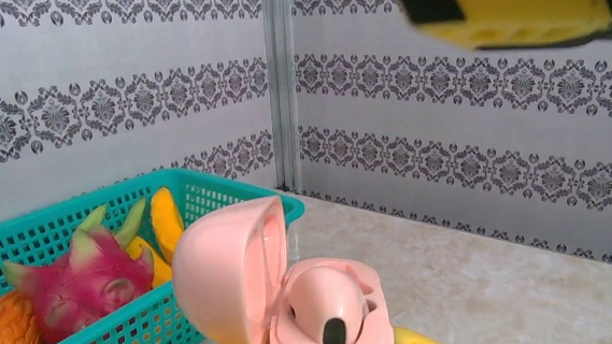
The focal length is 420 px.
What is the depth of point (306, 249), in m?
0.591
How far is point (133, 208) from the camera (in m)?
0.518
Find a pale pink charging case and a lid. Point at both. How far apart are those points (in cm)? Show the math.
Pale pink charging case: pixel (232, 282), depth ≈ 6.5 cm
Lid: pixel (230, 255), depth ≈ 6.6 cm
Gap in the image plane ≈ 0.4 cm
Depth gap = 6.6 − 6.5 = 0.1 cm
Distance = √(gap in the image plane² + depth gap²) = √(0.4² + 0.1²) = 0.4 cm
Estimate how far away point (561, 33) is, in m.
0.126
